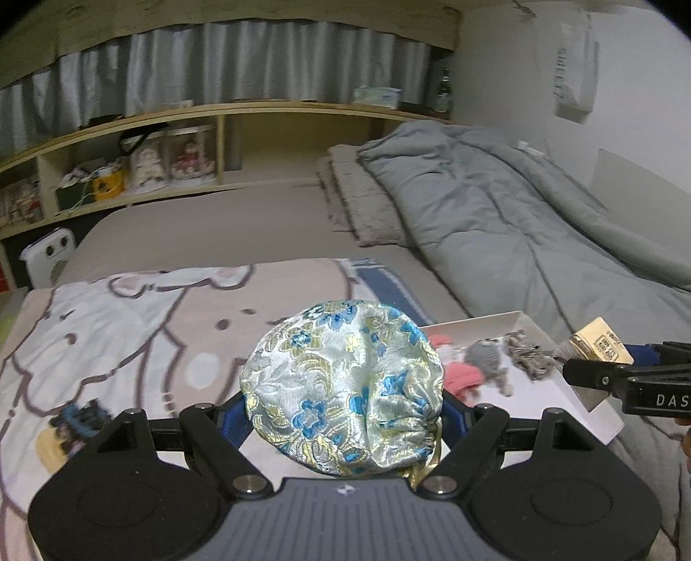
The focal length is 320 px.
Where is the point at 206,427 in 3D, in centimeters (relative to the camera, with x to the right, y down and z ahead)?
(-4.0, 3.2, 8.3)

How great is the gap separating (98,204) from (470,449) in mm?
1267

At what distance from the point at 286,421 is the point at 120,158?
1270mm

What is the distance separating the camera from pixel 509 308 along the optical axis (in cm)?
51.8

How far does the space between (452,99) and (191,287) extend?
4.691 feet

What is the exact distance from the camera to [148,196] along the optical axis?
2.944ft

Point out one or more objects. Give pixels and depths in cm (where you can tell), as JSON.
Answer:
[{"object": "grey knitted toy", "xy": [490, 358], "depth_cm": 40.6}, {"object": "grey duvet", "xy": [497, 207], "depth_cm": 67.0}, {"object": "white appliance", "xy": [48, 257]}, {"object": "box", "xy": [536, 389], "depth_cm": 41.5}, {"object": "wooden shelf", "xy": [173, 151], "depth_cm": 92.4}, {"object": "cartoon blanket", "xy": [130, 328], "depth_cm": 43.6}]

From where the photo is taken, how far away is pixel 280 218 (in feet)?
2.840

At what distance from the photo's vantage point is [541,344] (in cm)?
45.0

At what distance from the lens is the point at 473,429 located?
0.085 m

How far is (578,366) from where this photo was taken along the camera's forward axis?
0.172 metres

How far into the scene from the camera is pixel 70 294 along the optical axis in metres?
0.457

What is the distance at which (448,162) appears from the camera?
0.769 m

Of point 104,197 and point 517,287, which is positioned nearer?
point 517,287

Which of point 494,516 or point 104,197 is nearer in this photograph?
point 494,516

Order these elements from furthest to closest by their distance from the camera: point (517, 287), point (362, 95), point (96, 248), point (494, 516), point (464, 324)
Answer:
point (362, 95)
point (96, 248)
point (517, 287)
point (464, 324)
point (494, 516)

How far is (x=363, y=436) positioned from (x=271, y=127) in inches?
52.35

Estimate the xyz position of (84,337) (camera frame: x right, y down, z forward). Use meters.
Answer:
(-0.426, 0.037, 0.400)
